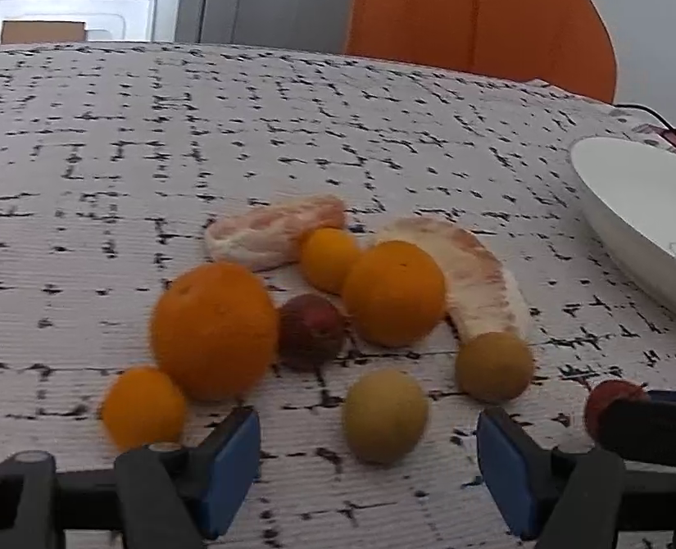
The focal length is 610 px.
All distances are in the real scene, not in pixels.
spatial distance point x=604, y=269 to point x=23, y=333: 276 mm
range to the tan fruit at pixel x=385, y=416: 173 mm
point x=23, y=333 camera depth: 190 mm
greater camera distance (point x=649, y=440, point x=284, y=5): point x=284, y=5
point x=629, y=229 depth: 266 mm
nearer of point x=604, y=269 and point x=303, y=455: point x=303, y=455
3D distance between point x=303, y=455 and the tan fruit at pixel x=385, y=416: 28 mm
